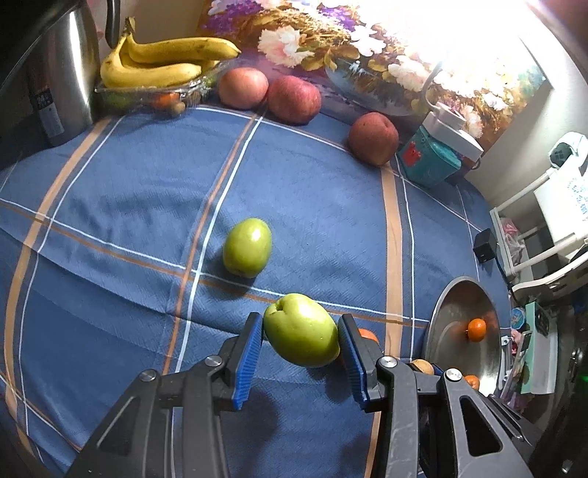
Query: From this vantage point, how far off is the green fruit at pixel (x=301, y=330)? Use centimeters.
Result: 10.9
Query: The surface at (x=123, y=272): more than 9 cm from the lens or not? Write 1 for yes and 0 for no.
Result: 1
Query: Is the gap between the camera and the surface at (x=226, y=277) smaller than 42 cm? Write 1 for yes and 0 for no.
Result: 1
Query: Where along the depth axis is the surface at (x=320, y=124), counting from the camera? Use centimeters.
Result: 31.0
